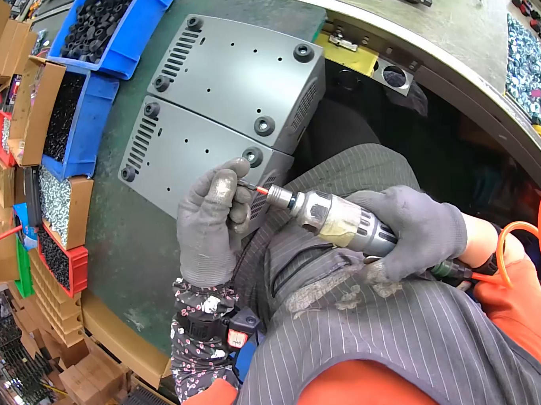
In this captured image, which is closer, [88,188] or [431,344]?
[431,344]

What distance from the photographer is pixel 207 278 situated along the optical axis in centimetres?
22.7

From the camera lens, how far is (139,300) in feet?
1.340

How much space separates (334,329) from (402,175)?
35.6 centimetres

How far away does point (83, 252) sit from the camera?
42.2 centimetres

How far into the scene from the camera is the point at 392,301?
22.3 centimetres

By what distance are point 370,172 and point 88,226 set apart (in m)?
0.588

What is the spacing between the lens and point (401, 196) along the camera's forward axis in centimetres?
20.0

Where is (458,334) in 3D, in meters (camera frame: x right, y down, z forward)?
(0.170, 0.117, 0.145)

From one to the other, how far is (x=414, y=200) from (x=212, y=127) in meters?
0.255

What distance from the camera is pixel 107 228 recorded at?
403 millimetres

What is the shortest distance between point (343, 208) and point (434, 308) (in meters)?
0.138

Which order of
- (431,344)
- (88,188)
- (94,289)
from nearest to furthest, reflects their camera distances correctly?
1. (431,344)
2. (88,188)
3. (94,289)

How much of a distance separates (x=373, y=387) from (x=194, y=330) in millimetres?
208

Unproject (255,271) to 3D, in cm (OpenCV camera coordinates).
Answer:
(-3.0, 13.7, 46.8)

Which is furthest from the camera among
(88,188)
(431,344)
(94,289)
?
(94,289)

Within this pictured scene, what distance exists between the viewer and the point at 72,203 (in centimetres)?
35.8

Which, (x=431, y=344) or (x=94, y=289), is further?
(x=94, y=289)

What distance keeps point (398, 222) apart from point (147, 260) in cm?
38.7

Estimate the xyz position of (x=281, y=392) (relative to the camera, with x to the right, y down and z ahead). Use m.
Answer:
(0.013, 0.183, 0.183)

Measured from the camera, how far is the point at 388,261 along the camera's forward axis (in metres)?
0.188

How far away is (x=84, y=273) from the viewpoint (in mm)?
441

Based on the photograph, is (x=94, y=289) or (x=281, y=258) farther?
(x=94, y=289)
